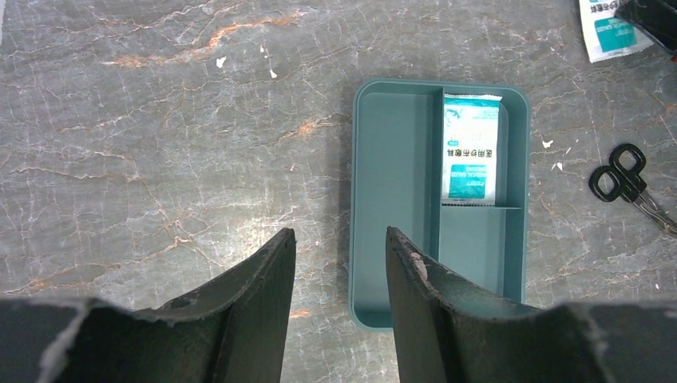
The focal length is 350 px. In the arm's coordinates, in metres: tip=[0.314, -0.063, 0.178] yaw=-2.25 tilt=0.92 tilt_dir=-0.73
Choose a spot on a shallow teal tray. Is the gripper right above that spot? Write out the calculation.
Shallow teal tray: at (395, 159)
Where the gripper would land: (328, 218)
Offset right in the image ≈ 0.062 m
Offset up in the image ≈ 0.054 m
Image right, in the arm's axes = (cos(yaw), sin(yaw)) = (cos(-2.25), sin(-2.25)) = (-0.628, -0.778)
Image up, in the arm's axes = (-sin(yaw), cos(yaw)) = (0.778, -0.628)
Move = offset right * image right + offset up * image up = 0.062 * (-0.628, -0.778) + 0.054 * (0.778, -0.628) = (0.003, -0.082) m
Target = tip + move = (0.314, -0.063) + (0.003, -0.082) = (0.317, -0.145) m
Length of the move = sqrt(0.003^2 + (-0.082)^2) = 0.082 m
Lined up (within 0.02 m)? 0.082 >= 0.02, so no
